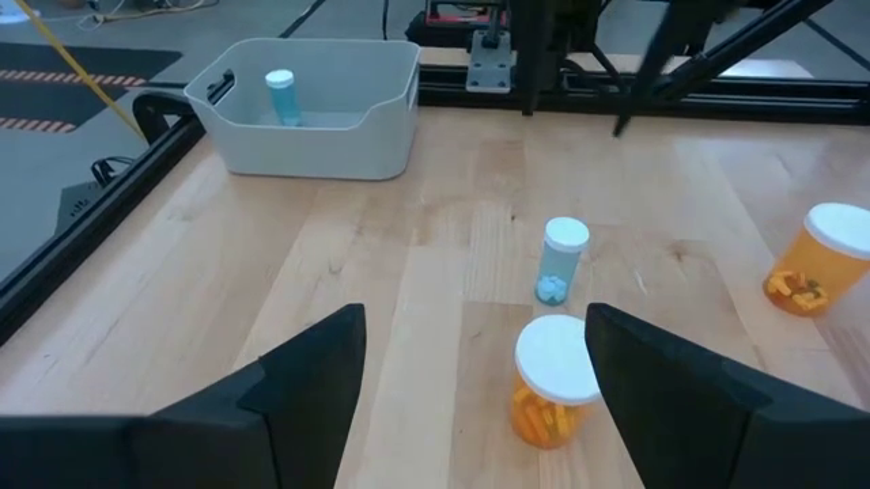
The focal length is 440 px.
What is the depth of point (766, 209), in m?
0.374
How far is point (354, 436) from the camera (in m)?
0.242
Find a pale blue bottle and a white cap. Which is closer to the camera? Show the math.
Pale blue bottle: pixel (566, 237), depth: about 26.8 cm
White cap: pixel (553, 364), depth: about 20.0 cm
Compare the depths: 20.0 < 26.8
Answer: white cap
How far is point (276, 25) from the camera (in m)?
3.100
